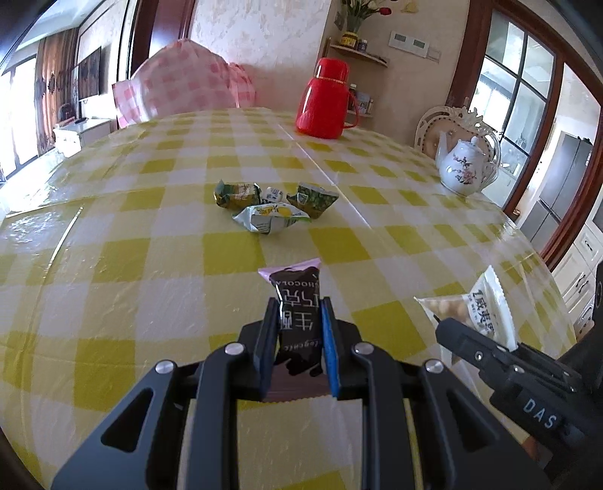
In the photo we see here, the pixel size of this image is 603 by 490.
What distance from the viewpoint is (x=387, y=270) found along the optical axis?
23.1 cm

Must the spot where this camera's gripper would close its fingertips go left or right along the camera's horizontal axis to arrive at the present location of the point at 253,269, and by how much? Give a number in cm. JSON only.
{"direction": "left", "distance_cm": 4.1}

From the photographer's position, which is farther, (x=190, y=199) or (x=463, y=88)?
(x=463, y=88)

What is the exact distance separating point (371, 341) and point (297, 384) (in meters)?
0.092

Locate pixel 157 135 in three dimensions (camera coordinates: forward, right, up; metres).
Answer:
(0.435, -0.348, 0.273)

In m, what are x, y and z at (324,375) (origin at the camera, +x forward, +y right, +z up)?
(0.093, 0.010, -0.057)

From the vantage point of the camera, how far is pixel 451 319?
11.6 cm

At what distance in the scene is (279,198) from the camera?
267 millimetres

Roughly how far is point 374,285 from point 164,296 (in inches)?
7.26

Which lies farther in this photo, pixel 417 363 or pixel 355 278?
pixel 355 278

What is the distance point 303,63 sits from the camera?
915mm

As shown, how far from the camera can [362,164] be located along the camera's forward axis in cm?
47.3

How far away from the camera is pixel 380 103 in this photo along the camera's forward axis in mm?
1134

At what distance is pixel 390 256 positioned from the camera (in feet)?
0.816

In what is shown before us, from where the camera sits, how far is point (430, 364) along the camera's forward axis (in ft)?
0.207

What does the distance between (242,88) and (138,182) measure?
110.6cm

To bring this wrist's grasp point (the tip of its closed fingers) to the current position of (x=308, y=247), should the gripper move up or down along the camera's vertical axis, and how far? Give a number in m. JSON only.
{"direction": "up", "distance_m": 0.035}

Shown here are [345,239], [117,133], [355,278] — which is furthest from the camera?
[117,133]

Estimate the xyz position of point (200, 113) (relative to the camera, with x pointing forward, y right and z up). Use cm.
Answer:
(64.2, -34.1, 45.7)

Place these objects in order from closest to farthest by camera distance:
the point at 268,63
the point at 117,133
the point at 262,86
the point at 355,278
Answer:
the point at 355,278 < the point at 117,133 < the point at 268,63 < the point at 262,86

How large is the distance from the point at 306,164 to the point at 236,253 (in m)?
0.257

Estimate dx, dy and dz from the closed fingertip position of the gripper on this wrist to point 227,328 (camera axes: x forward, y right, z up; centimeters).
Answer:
(2.1, -5.2, -2.2)

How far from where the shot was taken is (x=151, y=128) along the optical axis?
47.3 centimetres

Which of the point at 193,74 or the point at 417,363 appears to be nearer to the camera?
the point at 417,363

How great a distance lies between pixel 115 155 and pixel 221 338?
448 millimetres

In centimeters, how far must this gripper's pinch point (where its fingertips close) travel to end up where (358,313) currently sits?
7.3

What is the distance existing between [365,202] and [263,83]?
3.781 feet
